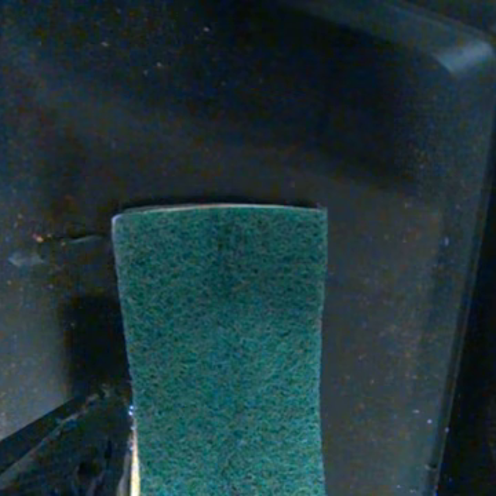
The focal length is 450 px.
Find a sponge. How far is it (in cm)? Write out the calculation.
Location: (222, 343)
Opposite edges: (127, 349), (320, 349)
Size in the image = 320 - 127 = 193 px
Physical size ≈ 5.7 cm
Distance = focal length · physical size / size in the image = 450 · 5.7 / 193 = 13.3 cm
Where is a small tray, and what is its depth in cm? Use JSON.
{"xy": [470, 164], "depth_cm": 16.8}
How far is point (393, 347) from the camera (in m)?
0.162
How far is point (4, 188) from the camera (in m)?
0.126
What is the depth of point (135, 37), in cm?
13.5
